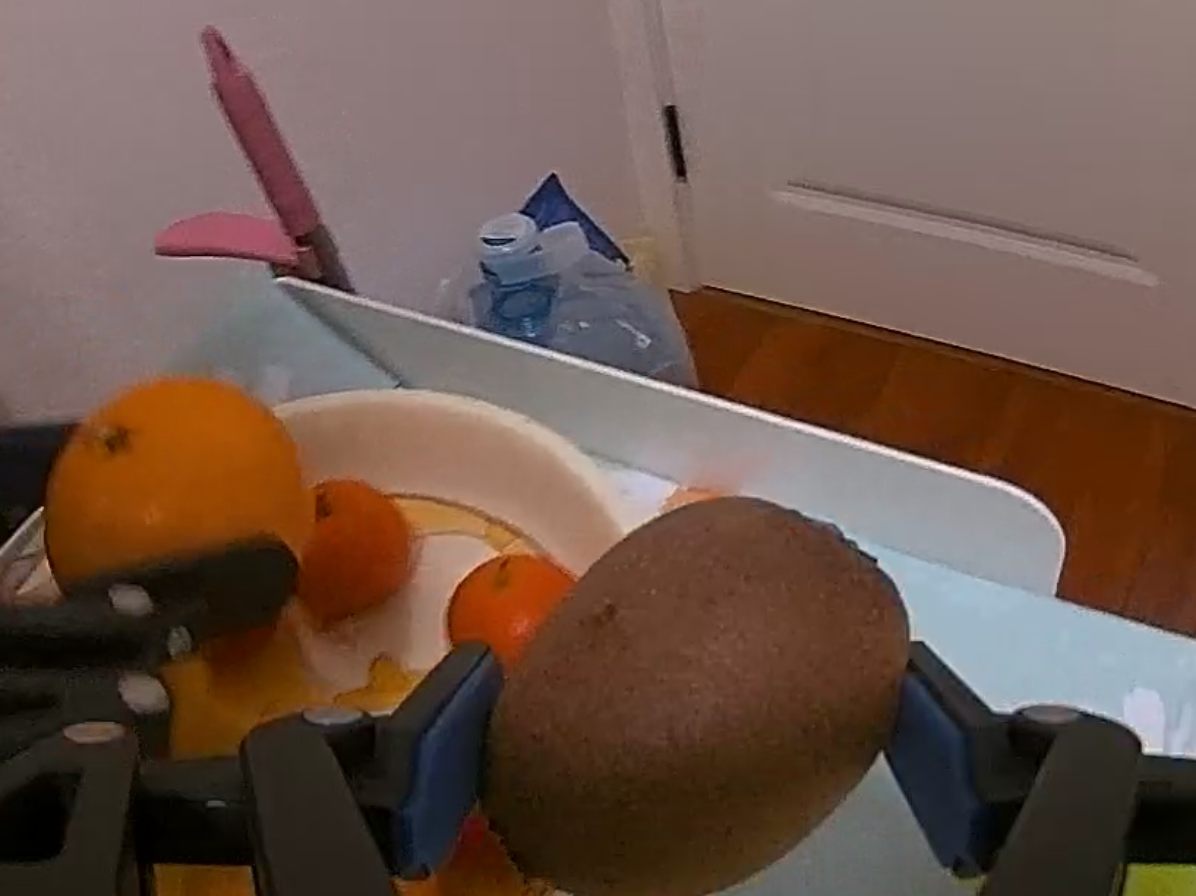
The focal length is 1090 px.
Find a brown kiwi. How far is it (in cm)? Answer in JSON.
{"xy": [699, 704], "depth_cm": 11.7}
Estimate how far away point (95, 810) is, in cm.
7.3
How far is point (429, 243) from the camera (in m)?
1.140
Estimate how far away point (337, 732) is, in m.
0.099
